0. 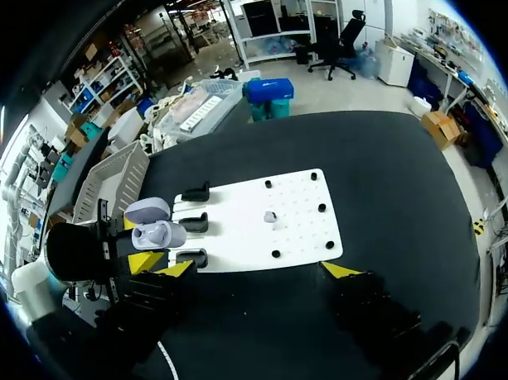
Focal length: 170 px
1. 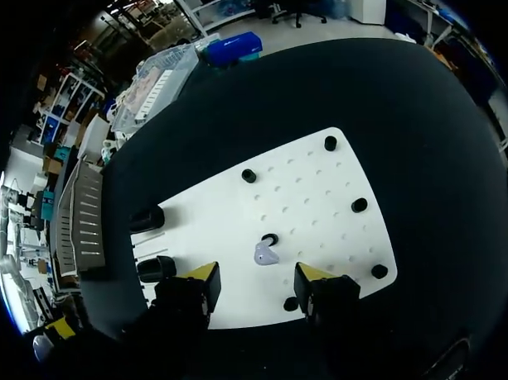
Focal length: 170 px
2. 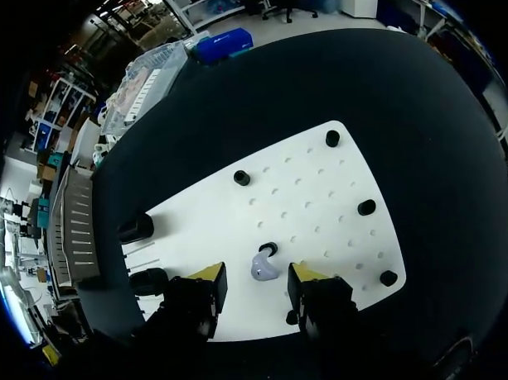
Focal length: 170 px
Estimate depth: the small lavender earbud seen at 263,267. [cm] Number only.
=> 9.6
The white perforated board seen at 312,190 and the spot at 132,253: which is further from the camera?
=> spot at 132,253
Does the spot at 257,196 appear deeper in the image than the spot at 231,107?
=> no
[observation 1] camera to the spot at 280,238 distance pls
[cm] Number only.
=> 14.3
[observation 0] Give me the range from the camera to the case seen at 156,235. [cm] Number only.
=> 12.0
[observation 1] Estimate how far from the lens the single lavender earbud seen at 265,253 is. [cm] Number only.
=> 11.3
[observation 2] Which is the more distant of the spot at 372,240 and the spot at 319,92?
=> spot at 319,92
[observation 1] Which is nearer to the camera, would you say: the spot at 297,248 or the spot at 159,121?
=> spot at 297,248
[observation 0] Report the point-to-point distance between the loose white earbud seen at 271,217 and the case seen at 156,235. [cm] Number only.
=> 15.9
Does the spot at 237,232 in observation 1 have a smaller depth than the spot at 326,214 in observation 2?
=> no
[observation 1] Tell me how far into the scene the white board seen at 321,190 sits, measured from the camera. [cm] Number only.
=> 14.2
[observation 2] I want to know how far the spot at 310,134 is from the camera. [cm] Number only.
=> 13.8
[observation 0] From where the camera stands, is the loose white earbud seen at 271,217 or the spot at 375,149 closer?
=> loose white earbud seen at 271,217
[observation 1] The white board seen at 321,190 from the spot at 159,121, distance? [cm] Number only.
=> 27.7
